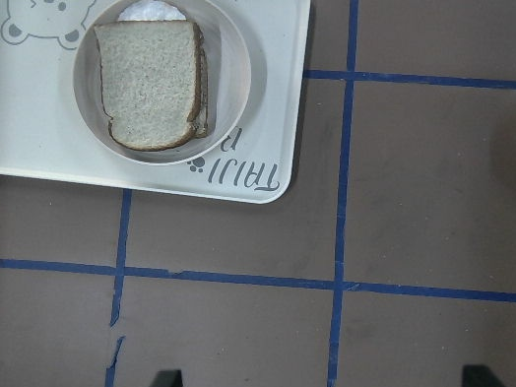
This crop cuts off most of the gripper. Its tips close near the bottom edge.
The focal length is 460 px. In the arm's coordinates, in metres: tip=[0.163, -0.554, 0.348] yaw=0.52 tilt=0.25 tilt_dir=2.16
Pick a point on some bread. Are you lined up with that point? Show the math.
Bread: pixel (153, 64)
Where the gripper would land: (304, 307)
Error right in the picture ≈ -0.155 m
Error up in the picture ≈ 0.259 m
Picture right, in the arm's axes = (cos(yaw), sin(yaw)) = (cos(0.52), sin(0.52)) = (0.868, 0.497)
Picture up, in the arm's axes = (-sin(yaw), cos(yaw)) = (-0.497, 0.868)
Move = error right * picture right + error up * picture up = -0.155 * (0.868, 0.497) + 0.259 * (-0.497, 0.868) = (-0.263, 0.148) m
Target = tip + move = (0.163, -0.554) + (-0.263, 0.148) = (-0.100, -0.406) m
Distance to move = sqrt((-0.263)^2 + 0.148^2) = 0.302 m
Lined up (within 0.02 m)? 0.302 >= 0.02, so no
